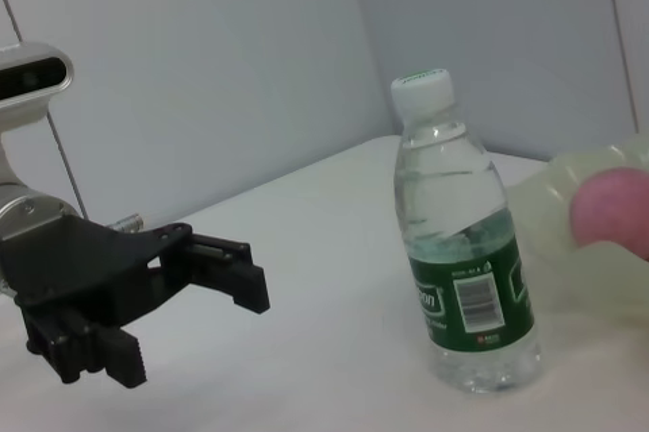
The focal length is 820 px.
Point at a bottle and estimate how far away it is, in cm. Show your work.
Pixel: (450, 196)
Opposite edges: (420, 73), (495, 391)
Apparent size = √((495 − 420)² + (391 − 73)²) = 327 px
True size ≈ 18.0 cm
Distance from the camera = focal length × true size ÷ apparent size = 820 × 18.0 ÷ 327 = 45.1 cm
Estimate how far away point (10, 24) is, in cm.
82.4
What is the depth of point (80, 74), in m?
0.859
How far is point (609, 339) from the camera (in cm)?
47.4
